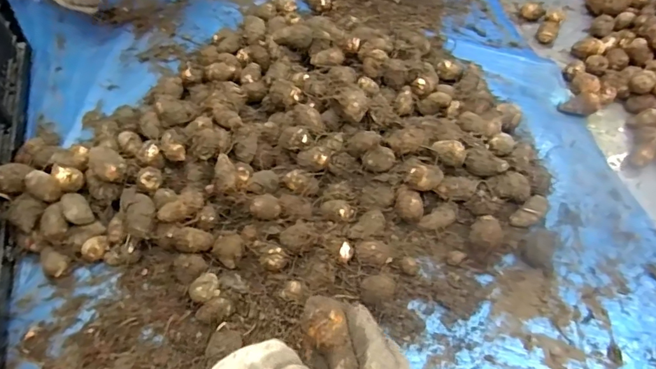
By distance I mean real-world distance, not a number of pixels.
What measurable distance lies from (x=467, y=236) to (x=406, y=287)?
0.390ft

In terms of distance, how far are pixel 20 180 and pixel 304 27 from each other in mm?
498

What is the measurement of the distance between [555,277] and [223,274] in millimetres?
456

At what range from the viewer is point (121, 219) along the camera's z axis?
0.63 m

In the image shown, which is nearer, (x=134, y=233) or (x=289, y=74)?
(x=134, y=233)

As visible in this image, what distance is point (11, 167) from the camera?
62.4 cm

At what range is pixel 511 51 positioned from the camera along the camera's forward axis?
0.86m

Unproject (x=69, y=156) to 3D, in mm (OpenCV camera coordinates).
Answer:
(-353, -39, 626)

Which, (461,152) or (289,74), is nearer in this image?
(461,152)

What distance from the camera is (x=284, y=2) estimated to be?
892mm

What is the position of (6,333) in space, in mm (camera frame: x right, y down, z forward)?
(-410, 190, 582)

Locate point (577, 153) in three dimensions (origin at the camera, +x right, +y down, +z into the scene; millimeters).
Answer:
(408, -51, 749)

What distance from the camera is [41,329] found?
585 millimetres

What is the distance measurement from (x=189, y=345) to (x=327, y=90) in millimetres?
410

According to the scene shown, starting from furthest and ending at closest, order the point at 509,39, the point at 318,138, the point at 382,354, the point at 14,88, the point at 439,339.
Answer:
1. the point at 509,39
2. the point at 14,88
3. the point at 318,138
4. the point at 439,339
5. the point at 382,354

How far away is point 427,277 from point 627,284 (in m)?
0.27

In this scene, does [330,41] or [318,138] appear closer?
[318,138]

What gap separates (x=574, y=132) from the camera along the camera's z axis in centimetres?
77.0

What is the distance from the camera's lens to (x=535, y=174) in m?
0.69

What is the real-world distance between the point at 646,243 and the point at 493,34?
1.538 feet

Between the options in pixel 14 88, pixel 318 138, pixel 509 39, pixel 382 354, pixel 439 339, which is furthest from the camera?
pixel 509 39

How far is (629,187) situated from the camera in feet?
2.36

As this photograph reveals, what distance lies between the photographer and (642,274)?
0.64 m
